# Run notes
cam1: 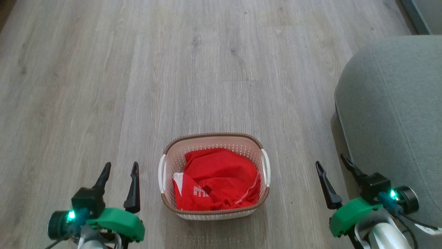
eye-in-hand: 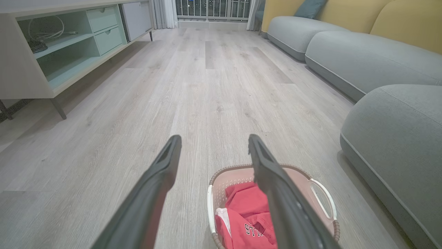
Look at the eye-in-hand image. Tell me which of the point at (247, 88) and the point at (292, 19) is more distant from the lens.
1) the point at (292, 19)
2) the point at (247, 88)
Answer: 1)
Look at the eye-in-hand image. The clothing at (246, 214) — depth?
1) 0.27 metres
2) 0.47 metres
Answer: 2)
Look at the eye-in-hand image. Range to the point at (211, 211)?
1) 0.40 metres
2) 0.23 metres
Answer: 1)
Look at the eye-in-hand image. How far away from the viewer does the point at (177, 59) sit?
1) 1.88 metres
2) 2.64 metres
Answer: 1)
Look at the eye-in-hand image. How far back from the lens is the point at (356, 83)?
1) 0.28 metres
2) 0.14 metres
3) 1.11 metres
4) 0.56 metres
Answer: 3)
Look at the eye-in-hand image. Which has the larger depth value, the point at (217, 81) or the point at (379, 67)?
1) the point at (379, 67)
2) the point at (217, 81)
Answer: 2)
